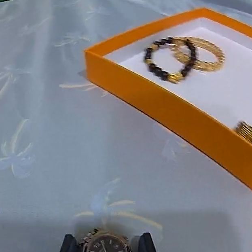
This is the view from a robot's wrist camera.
Operator: Do you think the spot at (122, 239) or the orange tray at (192, 126) is closer to the camera? Answer in a sentence.
Robot: From the camera's viewpoint, the closer of the spot at (122, 239) and the orange tray at (192, 126) is the spot at (122, 239).
Operator: Do you think the spot at (33, 201) or the spot at (174, 168) is closer to the camera? Answer in a sentence.
Robot: From the camera's viewpoint, the closer of the spot at (33, 201) and the spot at (174, 168) is the spot at (33, 201).
Operator: Do you think the spot at (184, 96) or the spot at (73, 247) is closer to the camera? Answer in a sentence.
Robot: From the camera's viewpoint, the closer of the spot at (184, 96) and the spot at (73, 247) is the spot at (73, 247).
Operator: I'd like the distance from the camera to the spot at (193, 210). Answer in a sentence.
Robot: The camera sees the spot at (193, 210) at a depth of 13.4 cm.
Operator: Is the spot at (41, 246) more than 20 cm from where the picture was taken? Answer yes or no.
Robot: No
Operator: How far do you reckon the spot at (33, 201) is from the orange tray at (192, 126)? Answer in a sentence.
Robot: As the crow flies, the spot at (33, 201) to the orange tray at (192, 126) is 10.9 cm.
Operator: Could you tell me how far apart the spot at (41, 246) and the spot at (193, 210) really are? Answer in a sentence.
Robot: From the spot at (41, 246) to the spot at (193, 210) it is 8.7 cm.
